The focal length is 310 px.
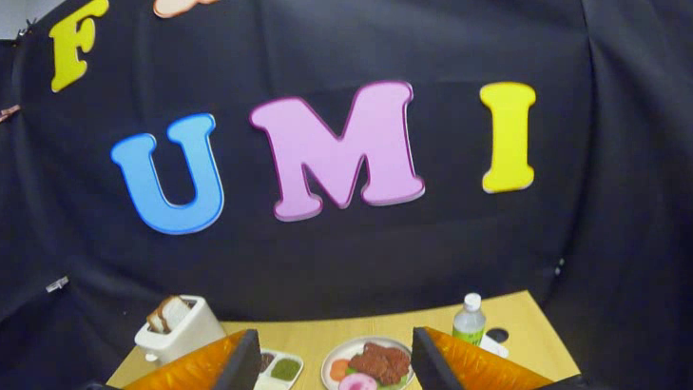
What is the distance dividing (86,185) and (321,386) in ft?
2.969

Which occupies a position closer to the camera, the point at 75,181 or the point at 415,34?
the point at 415,34

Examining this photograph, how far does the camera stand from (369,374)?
0.547m

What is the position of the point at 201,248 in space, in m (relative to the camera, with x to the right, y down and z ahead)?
(-0.396, 0.163, 0.773)

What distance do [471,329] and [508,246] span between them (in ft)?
1.361

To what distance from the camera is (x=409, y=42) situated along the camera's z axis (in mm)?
635

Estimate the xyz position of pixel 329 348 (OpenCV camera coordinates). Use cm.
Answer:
(-4.0, 43.6, 68.7)

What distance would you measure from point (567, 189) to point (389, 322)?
68.8 centimetres

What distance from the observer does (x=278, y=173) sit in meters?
0.715

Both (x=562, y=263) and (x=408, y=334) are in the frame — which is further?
(x=562, y=263)

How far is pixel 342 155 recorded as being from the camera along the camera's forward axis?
709mm

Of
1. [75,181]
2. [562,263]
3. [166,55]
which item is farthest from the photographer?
[562,263]

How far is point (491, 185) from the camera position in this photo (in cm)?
75.1

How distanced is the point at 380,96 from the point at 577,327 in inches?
40.59

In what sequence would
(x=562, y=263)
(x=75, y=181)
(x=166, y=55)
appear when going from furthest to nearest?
(x=562, y=263), (x=75, y=181), (x=166, y=55)

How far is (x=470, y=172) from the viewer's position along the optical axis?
2.421 ft

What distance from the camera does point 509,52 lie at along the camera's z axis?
2.104ft

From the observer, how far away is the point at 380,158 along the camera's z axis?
0.715m

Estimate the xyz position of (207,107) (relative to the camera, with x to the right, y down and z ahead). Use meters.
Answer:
(-0.322, -0.242, 0.655)

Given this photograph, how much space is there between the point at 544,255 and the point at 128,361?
1.333 m

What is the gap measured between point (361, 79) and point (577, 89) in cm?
63.3

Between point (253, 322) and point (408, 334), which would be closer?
point (408, 334)

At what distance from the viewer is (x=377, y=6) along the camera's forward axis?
1.986 ft
